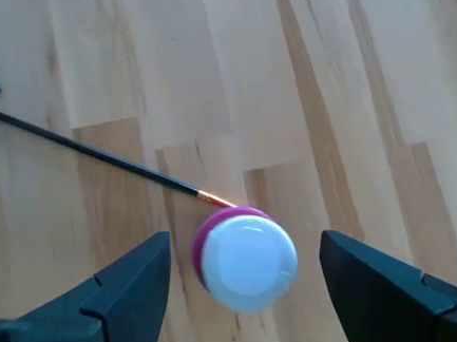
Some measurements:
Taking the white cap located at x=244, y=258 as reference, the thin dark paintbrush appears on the left side in the photo.
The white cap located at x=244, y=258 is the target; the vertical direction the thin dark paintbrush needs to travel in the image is down.
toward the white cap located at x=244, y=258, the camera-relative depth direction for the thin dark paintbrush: closer
